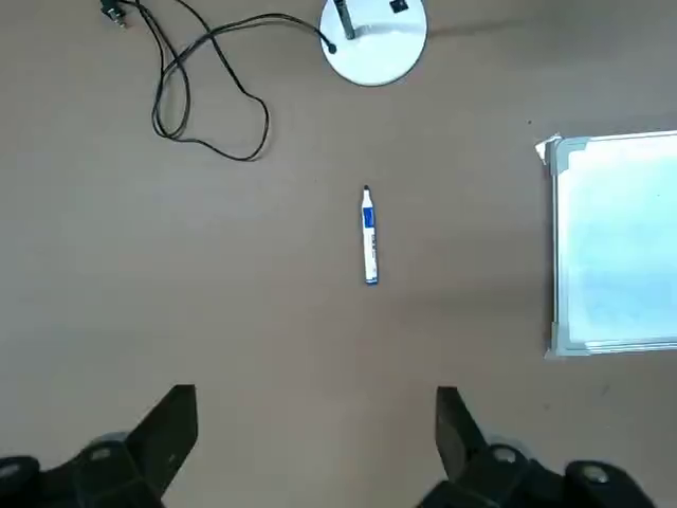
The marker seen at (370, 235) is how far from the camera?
0.565m

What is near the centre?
A white and blue marker

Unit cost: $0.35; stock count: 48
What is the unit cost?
The unit cost is $0.35.

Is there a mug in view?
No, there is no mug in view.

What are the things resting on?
They are on a plain, brownish-grey surface.

